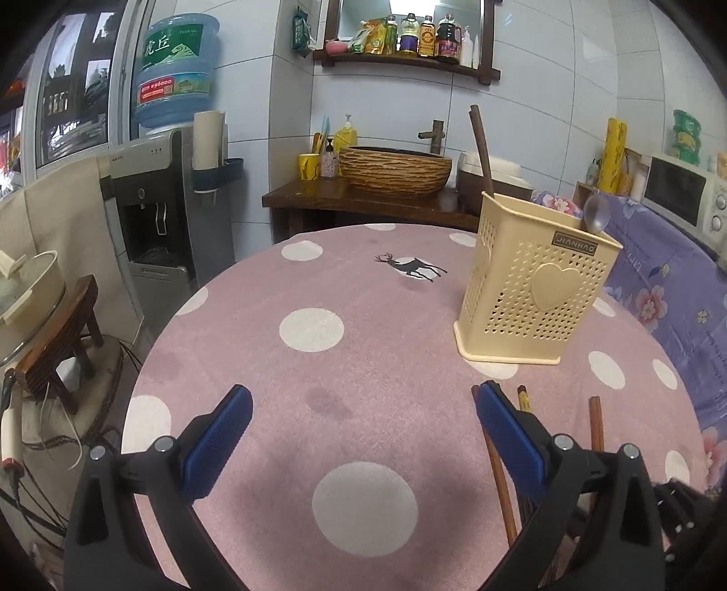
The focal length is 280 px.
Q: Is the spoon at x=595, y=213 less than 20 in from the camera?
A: Yes
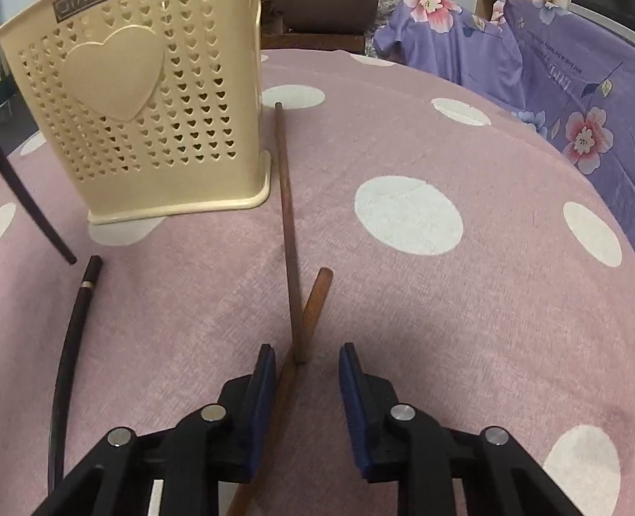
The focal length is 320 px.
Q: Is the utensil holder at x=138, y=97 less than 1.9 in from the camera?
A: No
